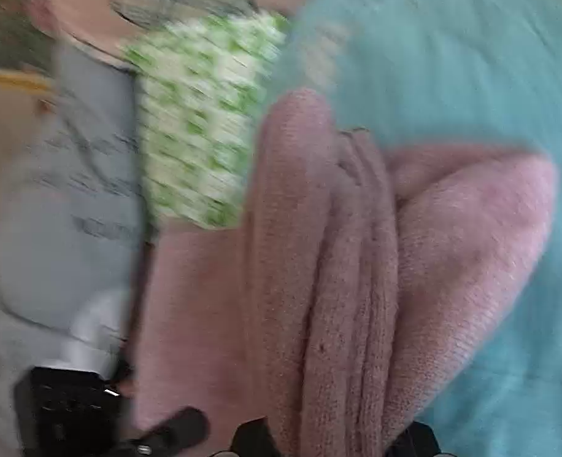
Checking the spot at pixel (437, 57) against the spot at pixel (96, 269), the one with less depth is the spot at pixel (437, 57).
The depth of the spot at pixel (346, 353) is 9.2 cm.
The camera sees the spot at pixel (396, 77) at a depth of 20.5 cm.
The camera depth at the spot at pixel (552, 172) is 10.4 cm.
The spot at pixel (472, 384) lies at roughly 11.2 cm from the camera.
The spot at pixel (280, 82) has a depth from the camera of 37.4 cm.
